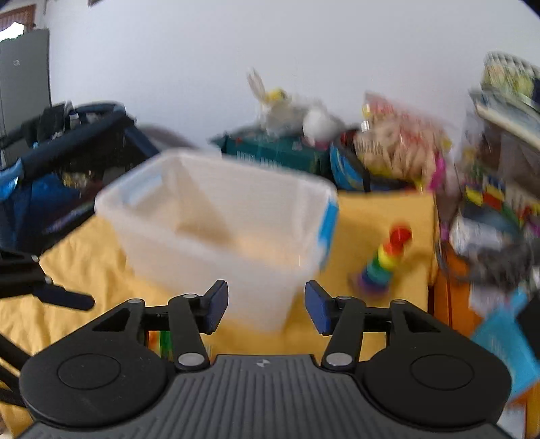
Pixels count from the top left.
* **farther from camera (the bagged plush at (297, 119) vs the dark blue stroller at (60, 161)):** The bagged plush.
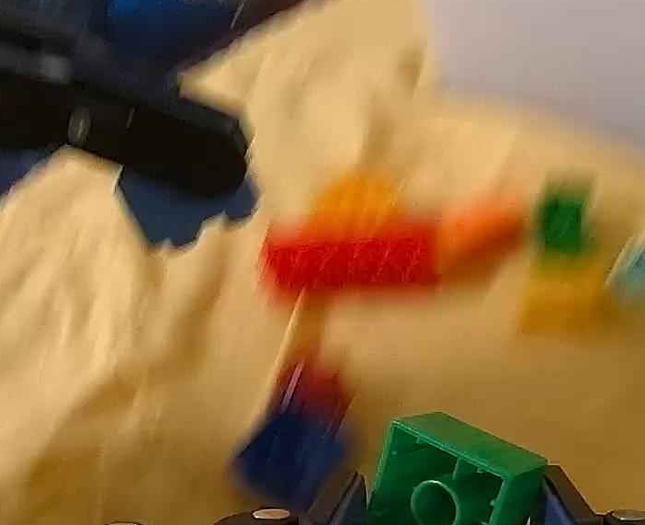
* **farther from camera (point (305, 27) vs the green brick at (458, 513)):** Point (305, 27).
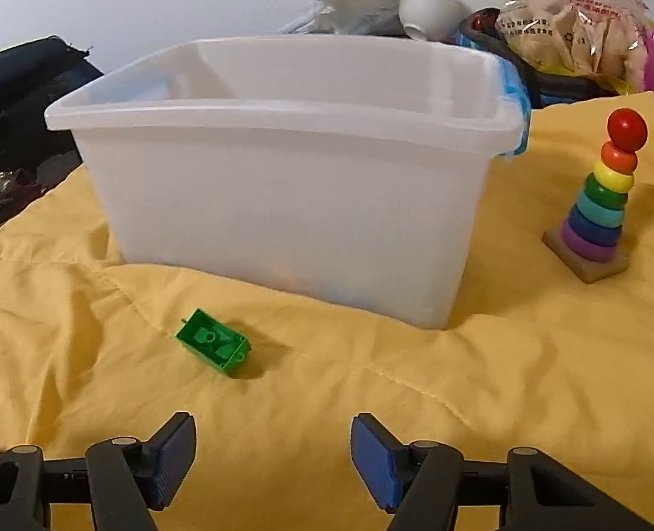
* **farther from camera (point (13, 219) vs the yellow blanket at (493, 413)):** Point (13, 219).
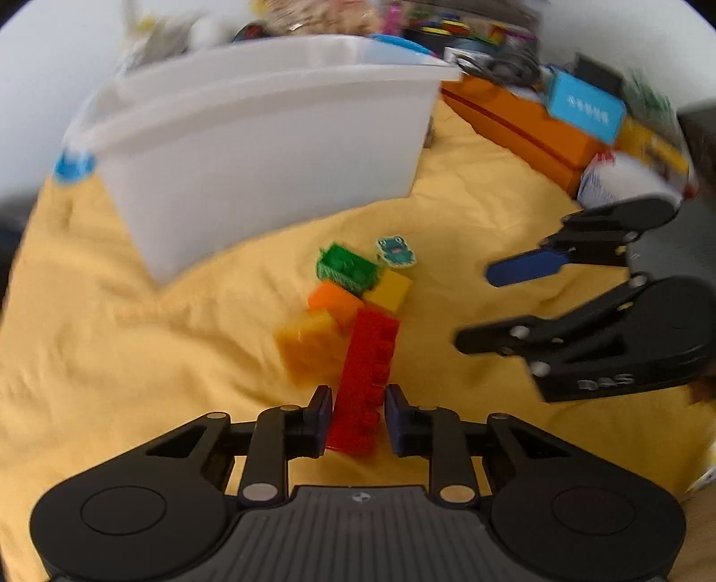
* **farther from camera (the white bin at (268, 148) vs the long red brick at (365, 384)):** The white bin.
